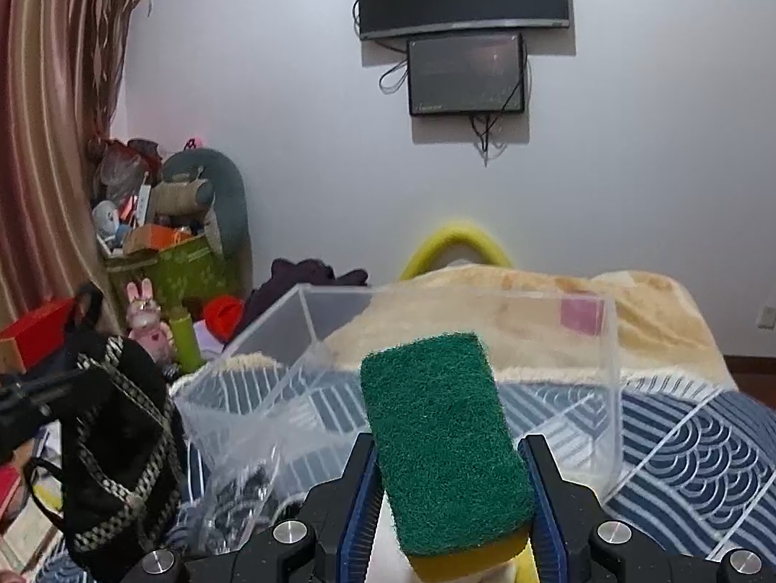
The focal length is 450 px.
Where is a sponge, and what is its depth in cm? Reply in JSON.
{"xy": [457, 488], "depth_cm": 9.8}
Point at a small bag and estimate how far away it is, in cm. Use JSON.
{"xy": [124, 449], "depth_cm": 17.1}
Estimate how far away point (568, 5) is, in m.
1.121
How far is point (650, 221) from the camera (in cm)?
144.6
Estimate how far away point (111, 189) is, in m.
1.506
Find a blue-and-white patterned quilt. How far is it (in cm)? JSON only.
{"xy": [718, 475], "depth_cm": 22.3}
